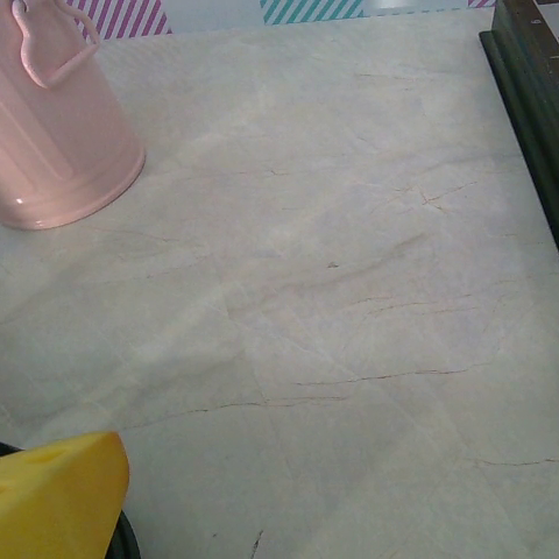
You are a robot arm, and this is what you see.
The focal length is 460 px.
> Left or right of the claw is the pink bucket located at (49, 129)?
left
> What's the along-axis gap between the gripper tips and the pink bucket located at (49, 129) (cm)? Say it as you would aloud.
fifteen centimetres
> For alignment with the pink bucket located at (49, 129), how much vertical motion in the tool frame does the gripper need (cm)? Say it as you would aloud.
four centimetres up
